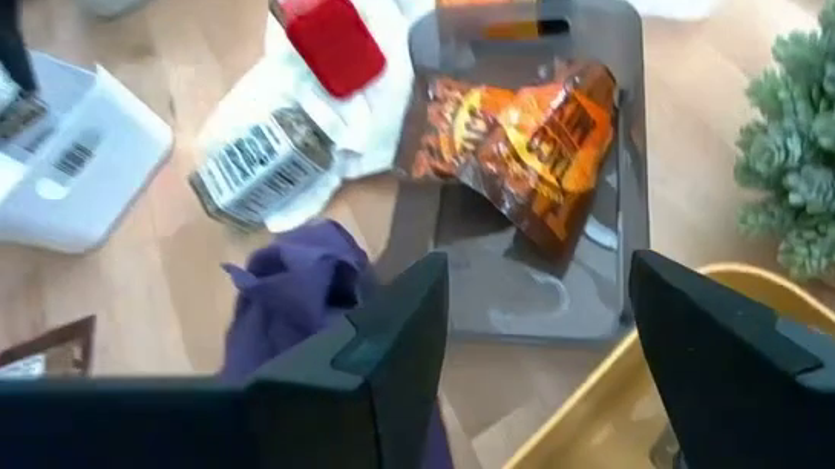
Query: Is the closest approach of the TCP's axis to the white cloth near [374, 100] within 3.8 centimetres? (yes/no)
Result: no
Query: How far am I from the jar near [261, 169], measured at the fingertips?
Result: The jar near [261, 169] is 28.1 centimetres away.
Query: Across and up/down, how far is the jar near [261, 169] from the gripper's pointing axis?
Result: Go 16.5 centimetres left and 4.7 centimetres down.
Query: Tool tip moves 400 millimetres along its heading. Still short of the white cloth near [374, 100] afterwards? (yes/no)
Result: no
